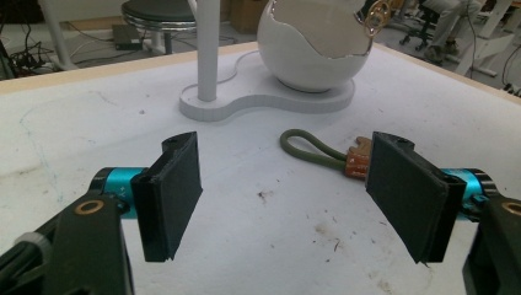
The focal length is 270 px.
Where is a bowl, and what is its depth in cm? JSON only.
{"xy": [313, 49], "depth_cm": 27.1}
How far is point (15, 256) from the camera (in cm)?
5.8
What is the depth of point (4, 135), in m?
0.22
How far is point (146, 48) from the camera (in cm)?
195.5
